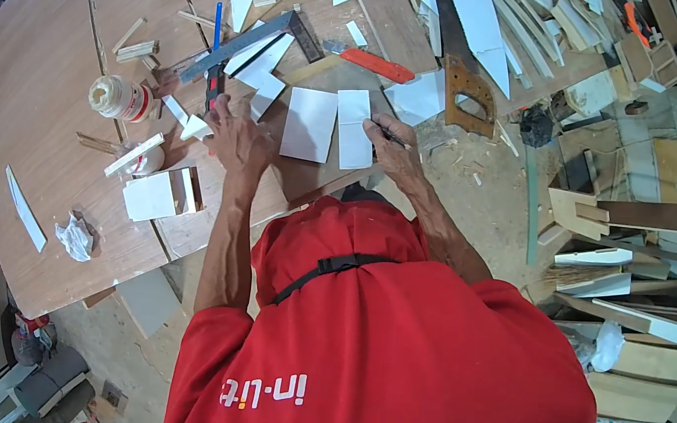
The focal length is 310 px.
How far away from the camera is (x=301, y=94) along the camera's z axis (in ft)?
1.657

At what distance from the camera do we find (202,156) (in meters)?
0.533

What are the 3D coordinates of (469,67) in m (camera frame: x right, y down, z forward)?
(0.262, -0.271, 0.504)

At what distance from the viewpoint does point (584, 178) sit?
136.1cm

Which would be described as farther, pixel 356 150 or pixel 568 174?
pixel 568 174

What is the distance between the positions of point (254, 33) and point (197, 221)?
384mm

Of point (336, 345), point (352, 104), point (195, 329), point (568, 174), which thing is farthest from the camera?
point (568, 174)

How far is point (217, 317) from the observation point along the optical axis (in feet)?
1.115

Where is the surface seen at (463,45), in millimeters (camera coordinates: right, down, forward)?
(255, -316, 497)

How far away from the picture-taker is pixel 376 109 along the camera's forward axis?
0.519 m

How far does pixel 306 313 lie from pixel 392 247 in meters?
0.184

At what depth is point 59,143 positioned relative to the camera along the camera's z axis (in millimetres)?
496

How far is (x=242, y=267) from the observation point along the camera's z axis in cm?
39.5

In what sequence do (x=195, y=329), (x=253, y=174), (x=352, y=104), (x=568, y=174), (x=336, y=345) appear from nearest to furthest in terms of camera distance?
(x=336, y=345) → (x=195, y=329) → (x=253, y=174) → (x=352, y=104) → (x=568, y=174)

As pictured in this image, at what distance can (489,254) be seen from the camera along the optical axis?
1.469 meters

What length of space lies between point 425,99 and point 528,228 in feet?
4.180

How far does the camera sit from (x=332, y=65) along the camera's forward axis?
0.502 metres

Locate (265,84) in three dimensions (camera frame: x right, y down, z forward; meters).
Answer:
(-0.127, -0.227, 0.499)

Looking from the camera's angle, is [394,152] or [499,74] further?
[499,74]

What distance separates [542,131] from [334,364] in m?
1.605

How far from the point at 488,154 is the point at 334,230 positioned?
3.989 ft

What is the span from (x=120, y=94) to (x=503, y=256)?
1727 mm

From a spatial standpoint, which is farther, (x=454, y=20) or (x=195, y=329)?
(x=454, y=20)
